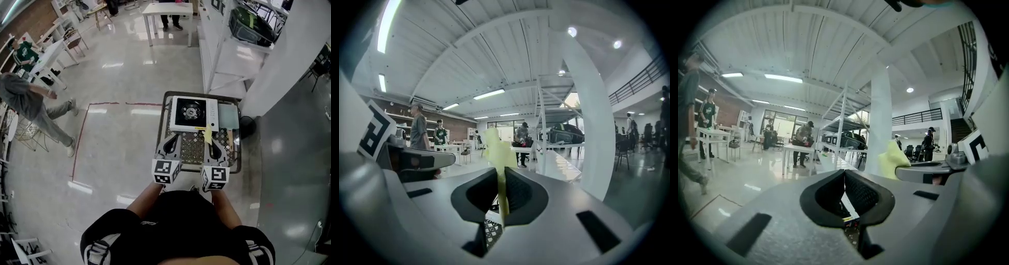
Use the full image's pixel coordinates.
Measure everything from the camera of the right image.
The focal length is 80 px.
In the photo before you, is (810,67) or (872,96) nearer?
(872,96)

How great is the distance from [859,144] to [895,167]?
0.992m

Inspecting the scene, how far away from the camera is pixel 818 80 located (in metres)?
2.282

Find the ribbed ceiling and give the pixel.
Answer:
[833, 37]

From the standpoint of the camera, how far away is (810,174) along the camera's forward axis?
190.0 cm

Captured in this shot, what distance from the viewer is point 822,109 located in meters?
4.413

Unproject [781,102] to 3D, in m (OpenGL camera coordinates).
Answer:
(-3.415, 1.610, -3.536)

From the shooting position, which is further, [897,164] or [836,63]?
[836,63]

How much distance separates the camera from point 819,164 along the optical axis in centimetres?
267.5

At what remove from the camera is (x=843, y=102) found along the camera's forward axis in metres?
1.013

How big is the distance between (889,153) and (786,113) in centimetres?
584.2

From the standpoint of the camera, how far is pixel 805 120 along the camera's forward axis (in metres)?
4.881

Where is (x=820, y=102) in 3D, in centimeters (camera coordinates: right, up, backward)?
(-119.6, 150.6, -391.3)

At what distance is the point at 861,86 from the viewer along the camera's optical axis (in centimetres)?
237.5

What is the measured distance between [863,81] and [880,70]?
112.0cm

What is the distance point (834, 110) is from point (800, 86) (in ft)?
6.602

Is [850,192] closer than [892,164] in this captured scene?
Yes

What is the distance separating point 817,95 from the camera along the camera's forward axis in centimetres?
318.8
